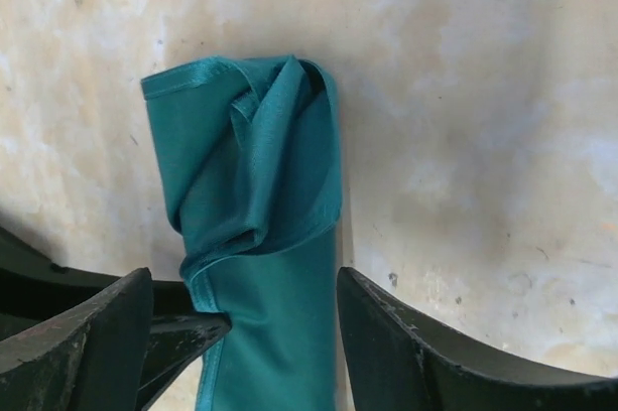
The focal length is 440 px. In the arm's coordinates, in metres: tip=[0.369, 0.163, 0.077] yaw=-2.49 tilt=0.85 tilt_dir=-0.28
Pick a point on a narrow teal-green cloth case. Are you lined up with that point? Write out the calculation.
Narrow teal-green cloth case: at (242, 113)
Going straight down, the gripper lands at: (307, 245)
Offset right in the image: about -0.020 m
Offset up in the image: about 0.054 m
Image right, in the arm's axes = (cos(yaw), sin(yaw)) = (cos(-2.49), sin(-2.49)) = (-0.795, -0.606)
Image up, in the arm's axes = (-sin(yaw), cos(yaw)) = (0.606, -0.795)
Move = offset right * image right + offset up * image up = -0.020 * (-0.795, -0.606) + 0.054 * (0.606, -0.795) = (0.049, -0.031) m
Goal = tip + move = (0.369, 0.163) + (0.049, -0.031) = (0.418, 0.132) m
Distance to move = sqrt(0.049^2 + (-0.031)^2) = 0.058 m
Lined up (within 0.02 m)? 0.058 >= 0.02, so no
